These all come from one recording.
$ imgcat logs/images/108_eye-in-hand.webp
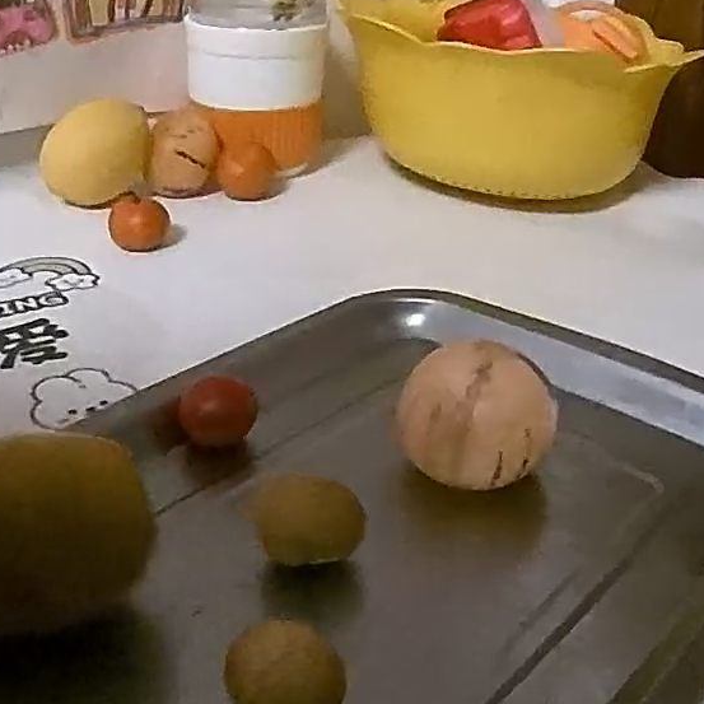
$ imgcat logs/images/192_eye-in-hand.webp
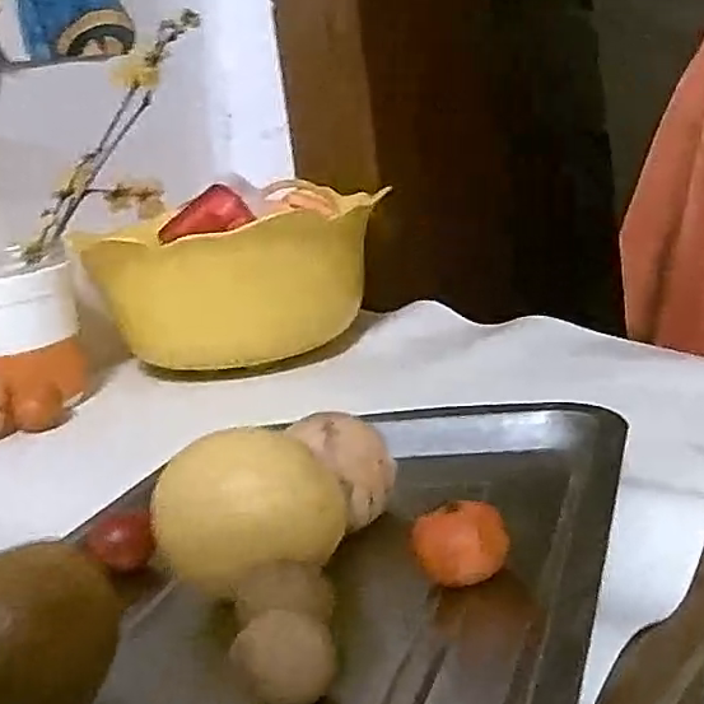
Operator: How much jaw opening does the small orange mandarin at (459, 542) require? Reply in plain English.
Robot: I'd say 29 mm.
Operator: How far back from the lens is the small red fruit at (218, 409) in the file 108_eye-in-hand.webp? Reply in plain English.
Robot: About 302 mm from the camera.
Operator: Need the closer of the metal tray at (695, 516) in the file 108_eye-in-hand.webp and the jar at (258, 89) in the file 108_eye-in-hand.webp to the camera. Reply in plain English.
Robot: The metal tray is closer.
